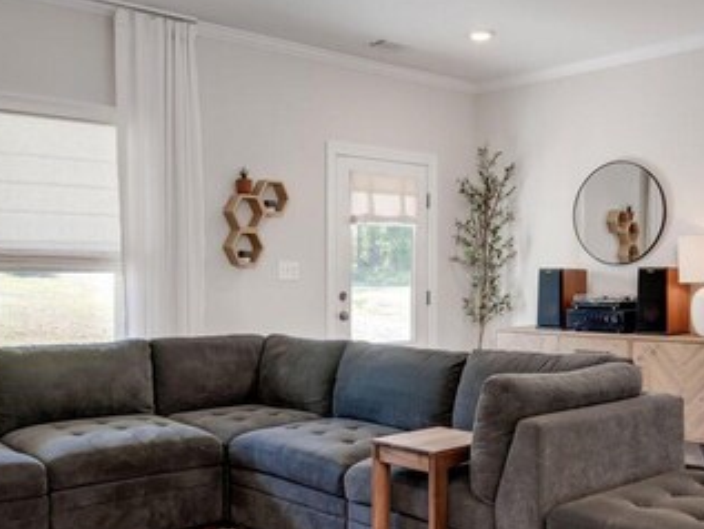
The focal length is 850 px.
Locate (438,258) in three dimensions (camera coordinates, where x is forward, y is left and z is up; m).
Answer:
(6.41, -0.65, 0.04)

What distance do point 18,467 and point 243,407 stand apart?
56.0 inches

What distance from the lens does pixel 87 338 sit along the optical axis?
15.2ft

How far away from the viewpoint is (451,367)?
3829 mm

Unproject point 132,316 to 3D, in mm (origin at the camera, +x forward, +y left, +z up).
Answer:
(4663, 1205, -287)

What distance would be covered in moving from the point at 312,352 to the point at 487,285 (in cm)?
236

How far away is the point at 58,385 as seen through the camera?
409 cm

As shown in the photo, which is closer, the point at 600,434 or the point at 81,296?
the point at 600,434

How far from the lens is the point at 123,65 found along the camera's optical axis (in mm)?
4710

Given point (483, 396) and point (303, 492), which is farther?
point (303, 492)

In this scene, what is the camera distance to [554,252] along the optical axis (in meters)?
6.16

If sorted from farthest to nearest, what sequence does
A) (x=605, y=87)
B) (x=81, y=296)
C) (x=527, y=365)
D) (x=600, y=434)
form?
1. (x=605, y=87)
2. (x=81, y=296)
3. (x=527, y=365)
4. (x=600, y=434)

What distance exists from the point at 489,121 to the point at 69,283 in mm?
3543

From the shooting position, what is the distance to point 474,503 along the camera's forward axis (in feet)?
9.25

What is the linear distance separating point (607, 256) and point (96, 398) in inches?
138

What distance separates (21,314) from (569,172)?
12.4 feet

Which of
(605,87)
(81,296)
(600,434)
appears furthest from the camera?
(605,87)

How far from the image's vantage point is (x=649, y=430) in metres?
3.06

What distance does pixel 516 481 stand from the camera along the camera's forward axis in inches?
106

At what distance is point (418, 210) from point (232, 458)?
9.49 ft

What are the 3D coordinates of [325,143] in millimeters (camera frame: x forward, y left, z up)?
(5736, 179, 812)

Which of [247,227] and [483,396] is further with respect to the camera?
[247,227]

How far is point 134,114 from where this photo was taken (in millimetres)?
4735
